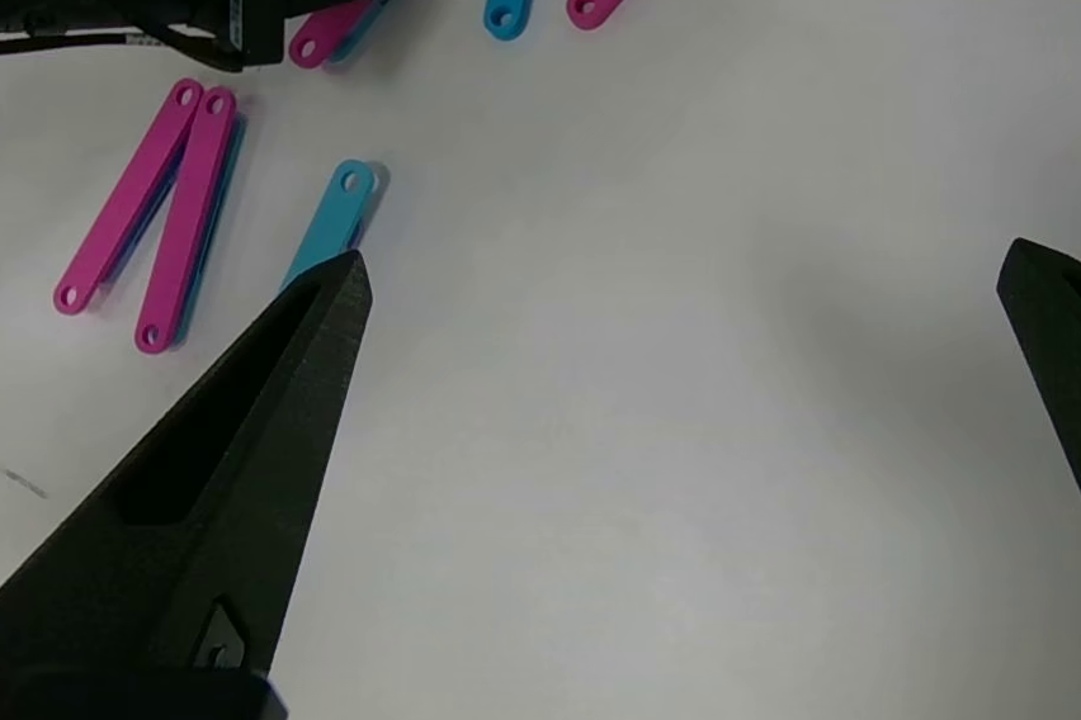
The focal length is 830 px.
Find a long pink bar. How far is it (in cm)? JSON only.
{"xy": [127, 205], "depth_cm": 39.5}
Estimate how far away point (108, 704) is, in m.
0.06
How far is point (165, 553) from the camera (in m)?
0.08
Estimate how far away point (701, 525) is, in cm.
30.0
